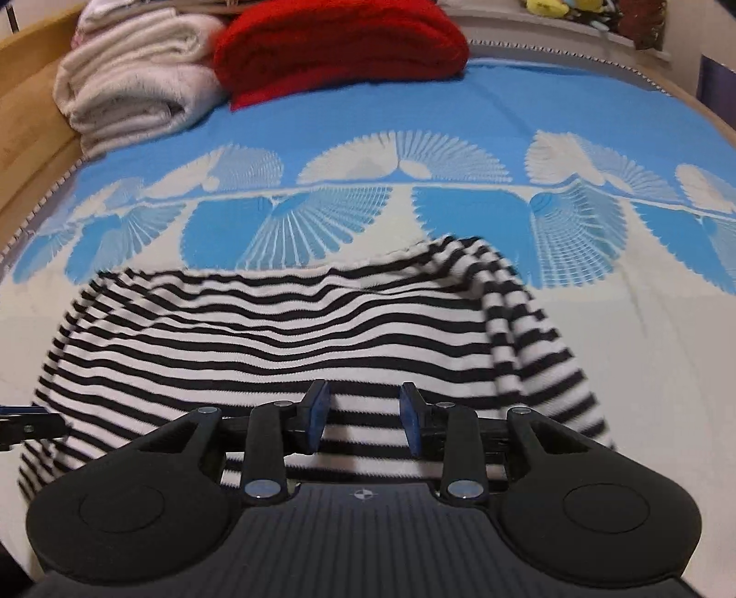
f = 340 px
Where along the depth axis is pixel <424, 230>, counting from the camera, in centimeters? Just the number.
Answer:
33.9
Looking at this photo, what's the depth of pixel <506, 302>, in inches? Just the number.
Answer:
7.1
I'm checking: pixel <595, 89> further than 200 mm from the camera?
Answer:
Yes.
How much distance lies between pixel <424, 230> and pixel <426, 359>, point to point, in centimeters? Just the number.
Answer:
19.1
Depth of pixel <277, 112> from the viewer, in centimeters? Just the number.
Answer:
62.1
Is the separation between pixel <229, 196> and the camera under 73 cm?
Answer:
Yes.
